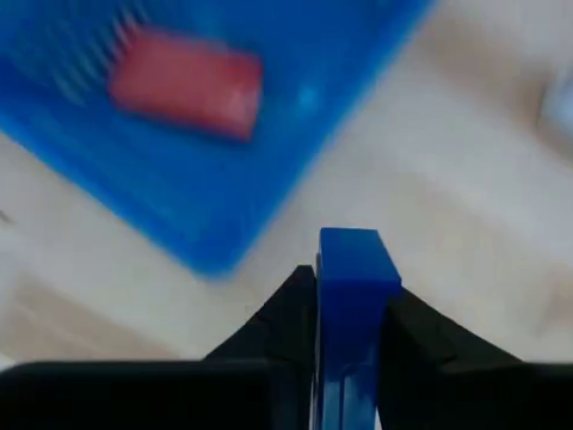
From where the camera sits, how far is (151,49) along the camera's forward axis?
0.568 ft

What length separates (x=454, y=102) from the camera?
19.5cm

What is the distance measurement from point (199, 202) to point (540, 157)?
17.5 cm

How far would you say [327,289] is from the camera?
0.078 metres

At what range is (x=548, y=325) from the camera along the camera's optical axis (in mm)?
195

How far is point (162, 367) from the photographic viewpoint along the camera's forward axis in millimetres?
36

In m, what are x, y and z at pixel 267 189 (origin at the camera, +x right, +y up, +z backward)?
(-0.009, 0.012, -0.186)

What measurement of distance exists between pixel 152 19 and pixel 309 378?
0.568ft

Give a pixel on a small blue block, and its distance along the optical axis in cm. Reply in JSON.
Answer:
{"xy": [356, 293], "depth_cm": 7.8}

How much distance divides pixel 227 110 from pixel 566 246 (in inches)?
7.29

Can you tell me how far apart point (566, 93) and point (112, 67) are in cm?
21.6

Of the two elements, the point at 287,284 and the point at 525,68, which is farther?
the point at 525,68

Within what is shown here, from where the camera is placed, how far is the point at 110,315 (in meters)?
0.191

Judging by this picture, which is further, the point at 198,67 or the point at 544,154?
the point at 544,154

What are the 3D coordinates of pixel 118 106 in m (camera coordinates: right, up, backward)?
(-0.077, 0.050, -0.180)

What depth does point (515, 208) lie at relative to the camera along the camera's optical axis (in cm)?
19.5

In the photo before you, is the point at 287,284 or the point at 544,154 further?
the point at 544,154

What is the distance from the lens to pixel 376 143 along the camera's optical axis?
0.195m

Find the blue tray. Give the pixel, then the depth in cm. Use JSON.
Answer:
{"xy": [277, 142], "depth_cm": 18.8}
